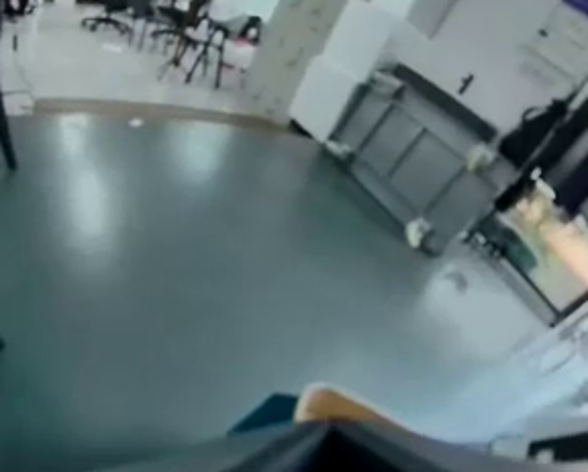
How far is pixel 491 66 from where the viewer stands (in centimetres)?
161.4

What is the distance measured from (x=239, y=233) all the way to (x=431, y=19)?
1942mm

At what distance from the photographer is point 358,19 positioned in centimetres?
178.4

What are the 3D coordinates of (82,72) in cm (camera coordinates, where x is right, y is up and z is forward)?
(-163.9, 128.0, 204.7)

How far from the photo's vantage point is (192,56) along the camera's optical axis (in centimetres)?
329.2

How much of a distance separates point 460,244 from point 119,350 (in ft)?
6.57

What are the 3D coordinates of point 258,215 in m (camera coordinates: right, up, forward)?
(-0.134, 0.077, 1.150)

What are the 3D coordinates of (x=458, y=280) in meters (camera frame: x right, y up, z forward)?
(0.871, -0.229, 1.474)

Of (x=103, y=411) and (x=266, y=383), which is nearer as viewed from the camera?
(x=103, y=411)

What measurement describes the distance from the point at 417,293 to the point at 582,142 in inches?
50.65

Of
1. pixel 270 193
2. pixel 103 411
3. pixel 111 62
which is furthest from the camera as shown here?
pixel 111 62

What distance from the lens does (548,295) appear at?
5.558 feet

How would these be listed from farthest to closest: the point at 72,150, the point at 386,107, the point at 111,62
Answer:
the point at 111,62, the point at 386,107, the point at 72,150

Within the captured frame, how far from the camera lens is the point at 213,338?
704mm

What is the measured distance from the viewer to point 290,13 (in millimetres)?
2248

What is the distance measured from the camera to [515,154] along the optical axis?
4.917 ft

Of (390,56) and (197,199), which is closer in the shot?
(197,199)

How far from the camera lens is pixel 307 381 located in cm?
71.0

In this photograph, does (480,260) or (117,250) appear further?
(480,260)

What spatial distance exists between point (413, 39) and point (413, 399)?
6.783 ft

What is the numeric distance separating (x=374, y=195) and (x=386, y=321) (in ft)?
3.40

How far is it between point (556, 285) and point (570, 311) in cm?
21.4

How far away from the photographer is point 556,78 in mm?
1343
